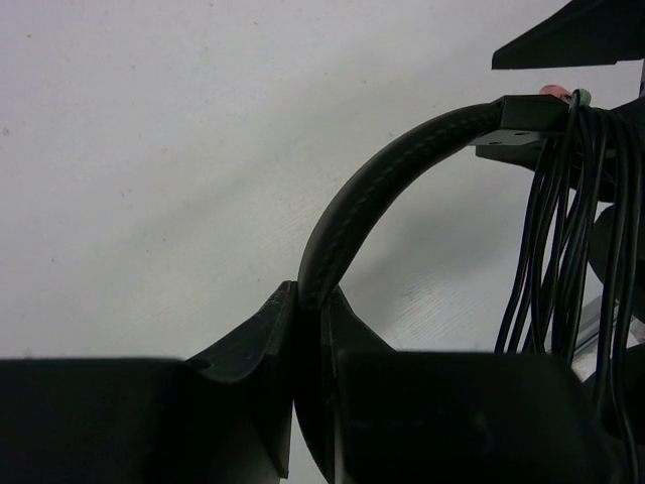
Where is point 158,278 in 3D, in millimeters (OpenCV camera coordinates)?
(-160, 30, 377)

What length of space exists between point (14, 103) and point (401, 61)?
0.394m

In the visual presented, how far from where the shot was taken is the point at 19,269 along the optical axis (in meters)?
0.363

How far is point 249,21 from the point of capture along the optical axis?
1.358 ft

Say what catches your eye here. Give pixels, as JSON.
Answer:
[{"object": "cable", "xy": [564, 242]}]

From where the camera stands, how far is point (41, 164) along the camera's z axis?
0.375m

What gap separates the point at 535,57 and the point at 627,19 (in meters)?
0.044

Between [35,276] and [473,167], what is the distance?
0.450 metres

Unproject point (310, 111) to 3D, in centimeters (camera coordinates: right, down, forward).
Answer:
(-1.5, -14.2, 41.2)

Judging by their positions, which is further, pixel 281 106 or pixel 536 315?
pixel 281 106

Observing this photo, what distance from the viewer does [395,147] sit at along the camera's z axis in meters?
0.117

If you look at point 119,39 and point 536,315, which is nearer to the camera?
point 536,315

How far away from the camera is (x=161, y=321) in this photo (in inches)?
14.72

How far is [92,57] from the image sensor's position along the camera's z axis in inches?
15.37

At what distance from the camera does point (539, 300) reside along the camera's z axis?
141mm

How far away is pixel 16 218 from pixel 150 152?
137 mm

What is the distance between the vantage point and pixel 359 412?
0.110 feet

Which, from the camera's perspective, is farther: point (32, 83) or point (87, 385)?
point (32, 83)
